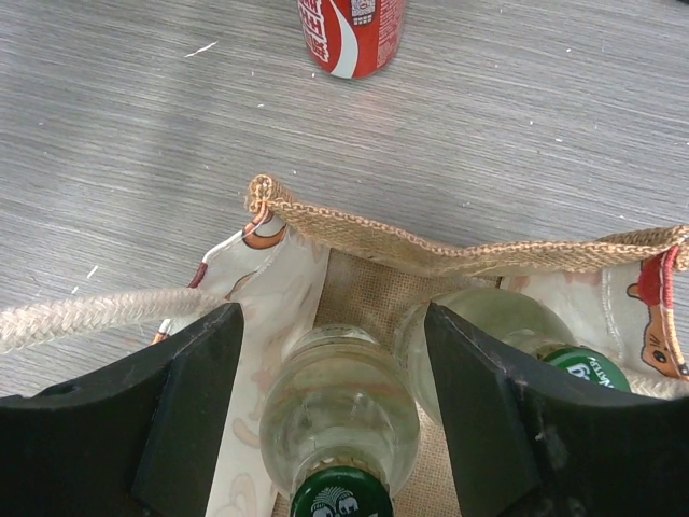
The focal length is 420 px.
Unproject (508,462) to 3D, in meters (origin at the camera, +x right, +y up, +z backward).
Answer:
(0.031, -0.037, -0.077)

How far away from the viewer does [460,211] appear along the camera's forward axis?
280mm

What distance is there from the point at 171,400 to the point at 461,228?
226 millimetres

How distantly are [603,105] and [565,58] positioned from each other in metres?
0.04

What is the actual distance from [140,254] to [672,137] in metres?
0.36

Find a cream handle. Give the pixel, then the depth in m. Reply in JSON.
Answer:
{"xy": [87, 312], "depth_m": 0.094}

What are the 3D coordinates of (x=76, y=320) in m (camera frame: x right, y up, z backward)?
(-0.057, -0.012, -0.092)

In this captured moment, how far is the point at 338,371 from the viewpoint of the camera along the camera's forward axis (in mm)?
152

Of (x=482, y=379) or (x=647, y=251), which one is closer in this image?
(x=482, y=379)

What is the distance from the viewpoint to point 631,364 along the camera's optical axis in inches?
5.38

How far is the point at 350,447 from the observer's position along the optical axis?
114 mm

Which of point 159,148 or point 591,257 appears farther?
point 159,148

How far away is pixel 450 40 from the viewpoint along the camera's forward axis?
290 millimetres

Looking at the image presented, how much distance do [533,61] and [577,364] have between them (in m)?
0.25

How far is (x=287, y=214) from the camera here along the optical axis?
0.13 metres

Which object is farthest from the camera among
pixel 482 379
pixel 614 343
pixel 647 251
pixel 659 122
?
pixel 659 122

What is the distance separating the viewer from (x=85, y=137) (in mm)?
298

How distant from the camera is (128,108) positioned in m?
0.30
